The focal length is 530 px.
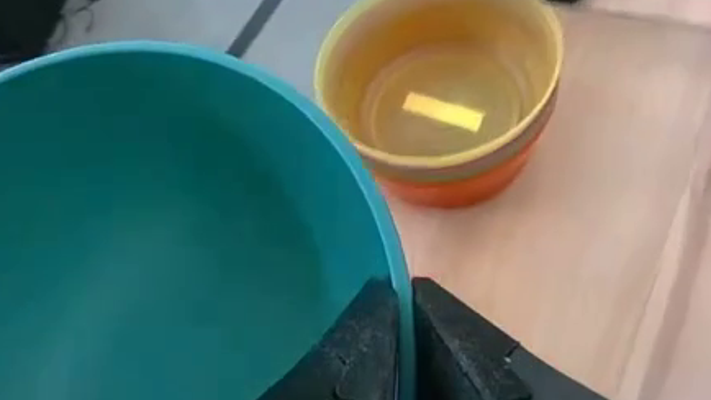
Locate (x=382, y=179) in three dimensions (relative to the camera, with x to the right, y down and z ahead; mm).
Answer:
(13, -10, 262)

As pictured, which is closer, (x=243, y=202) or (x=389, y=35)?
(x=243, y=202)

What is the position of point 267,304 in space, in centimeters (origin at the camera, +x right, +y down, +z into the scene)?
(-2.6, 3.1, 15.8)

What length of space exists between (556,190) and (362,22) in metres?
0.136

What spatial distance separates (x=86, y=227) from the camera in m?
0.162

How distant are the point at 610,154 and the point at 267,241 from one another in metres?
0.205

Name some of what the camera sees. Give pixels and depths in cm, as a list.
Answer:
- teal bowl (105, 250): 16.4 cm

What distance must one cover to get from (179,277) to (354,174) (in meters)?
0.083

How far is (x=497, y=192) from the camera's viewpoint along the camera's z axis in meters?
0.279

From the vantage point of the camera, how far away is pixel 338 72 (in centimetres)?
28.4

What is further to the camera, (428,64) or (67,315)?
(428,64)

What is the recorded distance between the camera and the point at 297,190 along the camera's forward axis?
0.467 feet

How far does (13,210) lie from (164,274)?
0.046 meters

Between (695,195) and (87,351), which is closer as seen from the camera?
(87,351)

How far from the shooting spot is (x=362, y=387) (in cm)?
6.2

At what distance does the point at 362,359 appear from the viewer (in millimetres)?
69

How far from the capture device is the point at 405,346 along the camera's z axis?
91 millimetres

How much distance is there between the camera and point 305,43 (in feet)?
5.915
